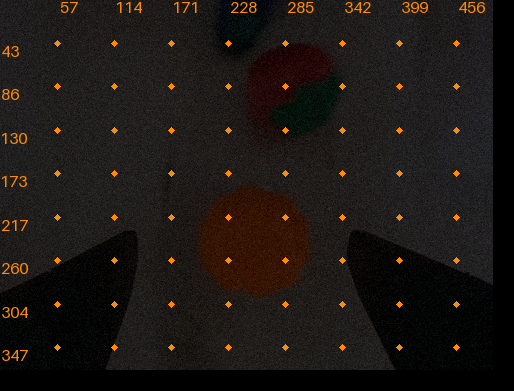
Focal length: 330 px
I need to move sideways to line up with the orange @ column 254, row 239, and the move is 1.1 cm to the right.
